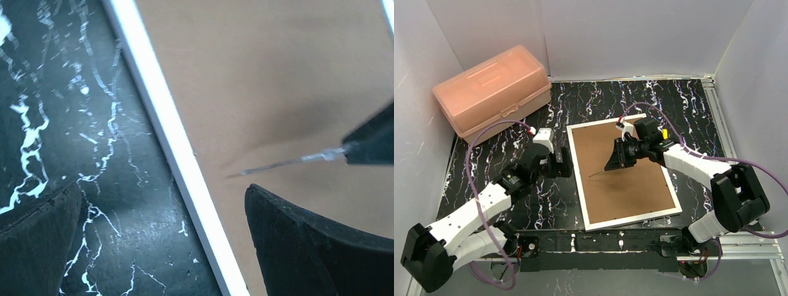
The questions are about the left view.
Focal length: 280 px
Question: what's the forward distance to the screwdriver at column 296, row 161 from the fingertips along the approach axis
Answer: Approximately 3.9 in.

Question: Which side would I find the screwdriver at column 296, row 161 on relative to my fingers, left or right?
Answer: Right.

